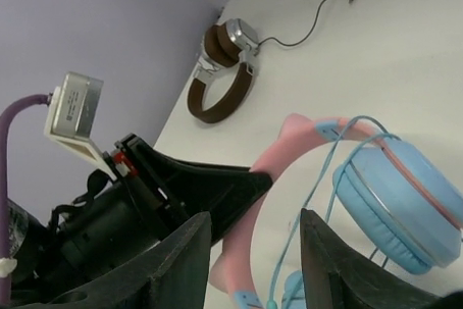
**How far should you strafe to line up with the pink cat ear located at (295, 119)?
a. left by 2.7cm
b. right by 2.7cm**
b.

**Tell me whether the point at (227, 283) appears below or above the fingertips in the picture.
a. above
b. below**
b.

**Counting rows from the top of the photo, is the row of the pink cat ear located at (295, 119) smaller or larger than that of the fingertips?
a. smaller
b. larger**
a.

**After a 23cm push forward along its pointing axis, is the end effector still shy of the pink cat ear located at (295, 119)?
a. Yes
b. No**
b.

